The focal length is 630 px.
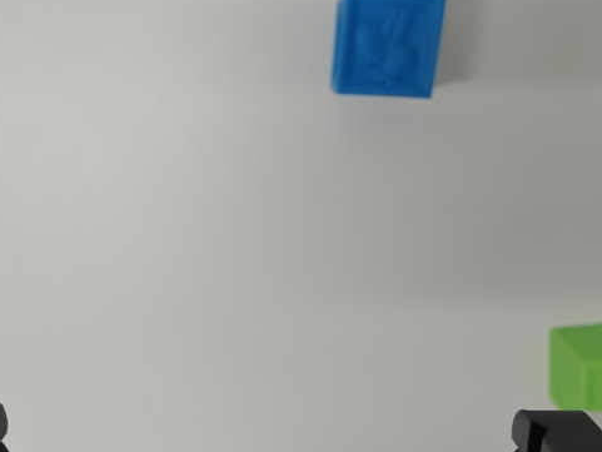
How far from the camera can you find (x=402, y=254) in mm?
438

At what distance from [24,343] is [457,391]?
31.9 centimetres

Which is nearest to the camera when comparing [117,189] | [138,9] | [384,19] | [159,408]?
[384,19]

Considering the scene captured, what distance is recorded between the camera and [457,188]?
1.397 feet

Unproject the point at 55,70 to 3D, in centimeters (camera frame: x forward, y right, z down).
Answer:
(40.5, -15.7, -9.9)

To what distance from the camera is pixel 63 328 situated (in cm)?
45.1

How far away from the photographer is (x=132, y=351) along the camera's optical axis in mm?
456

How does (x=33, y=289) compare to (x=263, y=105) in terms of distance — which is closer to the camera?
(x=263, y=105)

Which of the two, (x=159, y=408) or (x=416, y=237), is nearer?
(x=416, y=237)

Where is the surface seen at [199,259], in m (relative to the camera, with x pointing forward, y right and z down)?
(0.438, -0.071, 0.024)

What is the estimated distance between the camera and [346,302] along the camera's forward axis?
44.6 centimetres

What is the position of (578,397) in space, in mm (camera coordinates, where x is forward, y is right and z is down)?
(414, 178, 110)

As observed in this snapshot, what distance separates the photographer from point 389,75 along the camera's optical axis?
1.181 ft

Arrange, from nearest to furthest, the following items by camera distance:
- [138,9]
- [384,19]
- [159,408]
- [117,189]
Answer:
1. [384,19]
2. [138,9]
3. [117,189]
4. [159,408]

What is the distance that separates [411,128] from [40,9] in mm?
244

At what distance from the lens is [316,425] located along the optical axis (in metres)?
0.473

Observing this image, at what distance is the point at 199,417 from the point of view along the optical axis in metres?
0.471

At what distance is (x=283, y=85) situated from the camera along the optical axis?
0.408 metres

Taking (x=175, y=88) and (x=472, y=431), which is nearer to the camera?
(x=175, y=88)

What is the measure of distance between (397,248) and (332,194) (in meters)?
0.059

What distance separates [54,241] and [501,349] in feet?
1.062

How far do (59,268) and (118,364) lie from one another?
0.083 meters

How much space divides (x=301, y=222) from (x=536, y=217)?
156 mm
